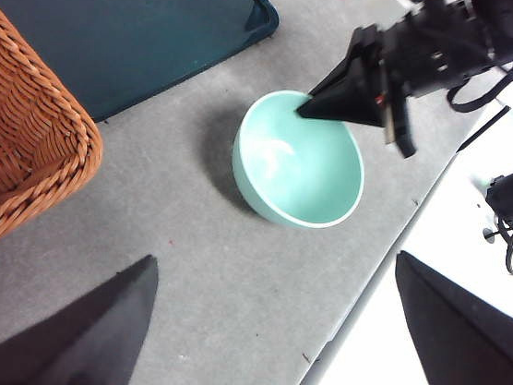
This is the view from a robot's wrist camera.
To tow the basket at pixel [38, 140] further from the centre of the photo, which side of it should the rope be tied to, left or right?
=> Left.
If this photo were flipped horizontally, which side would the basket at pixel [38, 140] be on, left or right?
=> Right.
